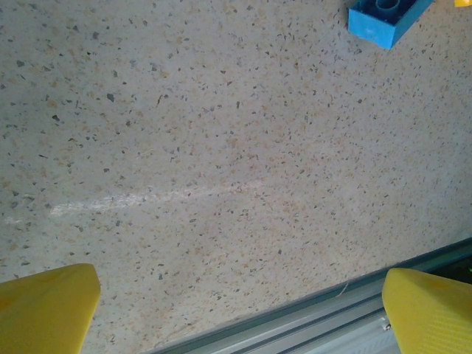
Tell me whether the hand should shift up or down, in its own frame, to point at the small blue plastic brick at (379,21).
up
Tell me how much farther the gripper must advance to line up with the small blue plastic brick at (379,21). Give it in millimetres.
125 millimetres
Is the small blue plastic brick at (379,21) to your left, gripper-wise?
no
